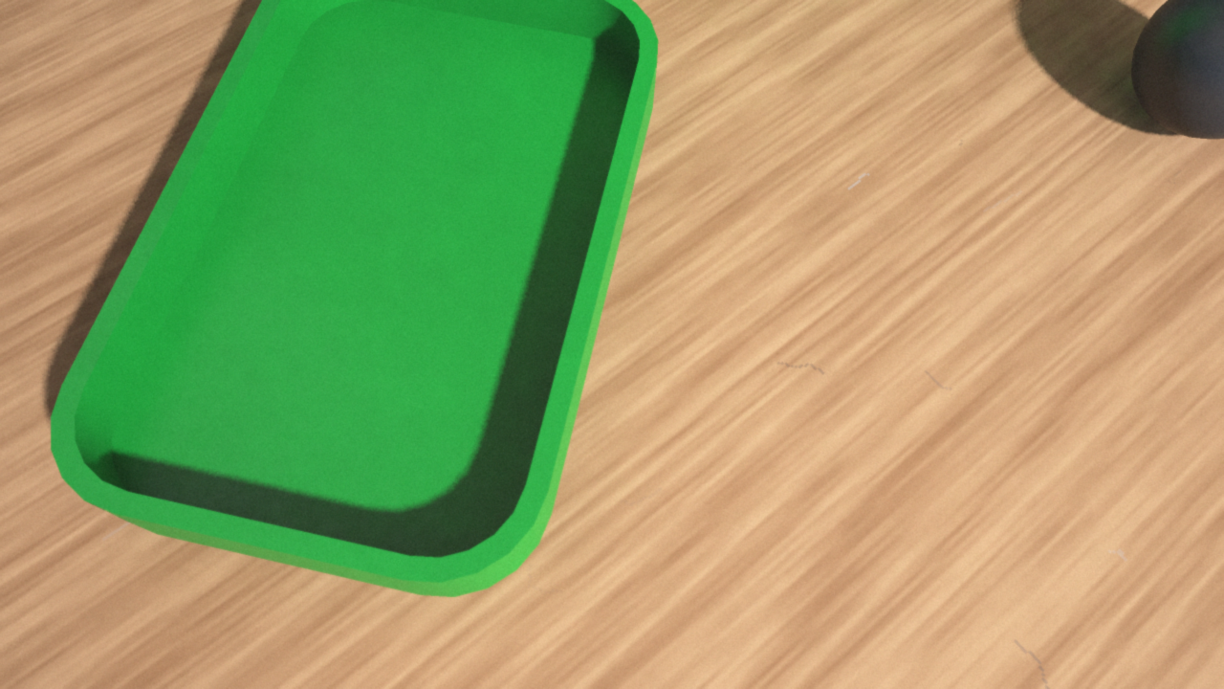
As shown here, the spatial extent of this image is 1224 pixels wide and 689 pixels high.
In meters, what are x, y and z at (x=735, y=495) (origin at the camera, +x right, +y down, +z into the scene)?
(0.029, 0.035, 0.204)

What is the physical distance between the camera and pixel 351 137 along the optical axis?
240mm

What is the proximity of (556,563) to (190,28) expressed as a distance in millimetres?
192

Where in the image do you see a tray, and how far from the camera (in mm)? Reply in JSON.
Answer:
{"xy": [371, 290], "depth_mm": 221}

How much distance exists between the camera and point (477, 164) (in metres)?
0.237

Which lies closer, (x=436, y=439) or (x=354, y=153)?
(x=436, y=439)

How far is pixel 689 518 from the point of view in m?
0.201

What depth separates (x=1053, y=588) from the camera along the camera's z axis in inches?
7.73

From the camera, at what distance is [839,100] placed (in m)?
0.253

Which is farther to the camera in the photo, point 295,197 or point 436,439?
point 295,197

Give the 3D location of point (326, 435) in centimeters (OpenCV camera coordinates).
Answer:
(-6.7, 2.1, 20.4)

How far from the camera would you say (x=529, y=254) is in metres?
0.226

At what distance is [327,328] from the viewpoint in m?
0.216

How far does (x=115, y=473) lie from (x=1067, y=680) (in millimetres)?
216

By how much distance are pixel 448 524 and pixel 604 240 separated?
0.075 m

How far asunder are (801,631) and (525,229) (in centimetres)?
11.9

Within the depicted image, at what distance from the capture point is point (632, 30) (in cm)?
24.0
